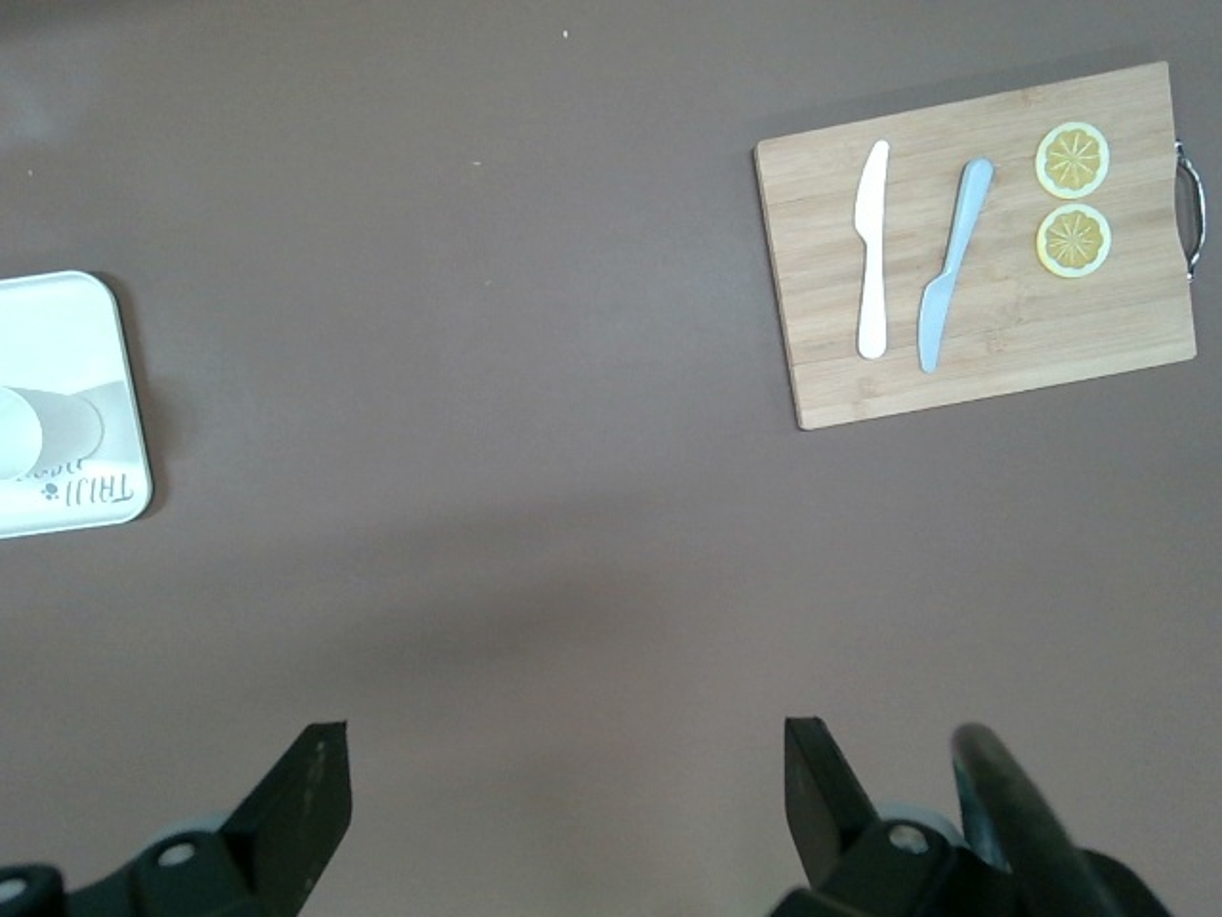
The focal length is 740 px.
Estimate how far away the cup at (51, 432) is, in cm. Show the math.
Actual size ≈ 6.0 cm
Opposite edges: (51, 392), (51, 467)
Apparent size = 467 - 392 = 75 px
Distance = focal length · actual size / apparent size = 740 · 6.0 / 75 = 59.2 cm
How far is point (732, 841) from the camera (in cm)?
67.2
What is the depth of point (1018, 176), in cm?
59.1
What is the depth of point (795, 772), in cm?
14.2
